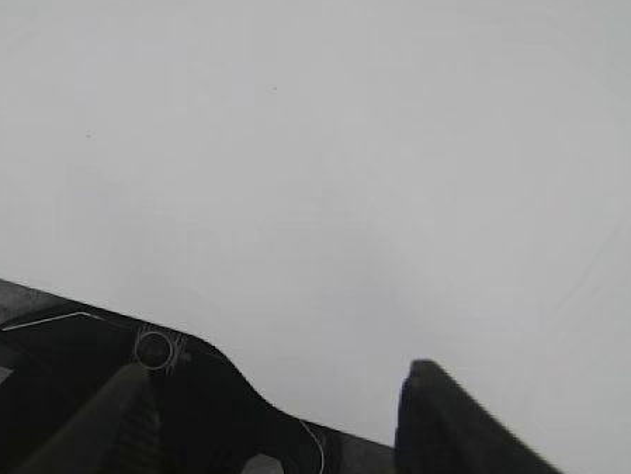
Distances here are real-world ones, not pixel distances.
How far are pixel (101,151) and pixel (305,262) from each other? approx. 12.4 cm
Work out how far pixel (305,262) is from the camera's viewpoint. approx. 35.1 cm
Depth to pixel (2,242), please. approx. 36.1 cm
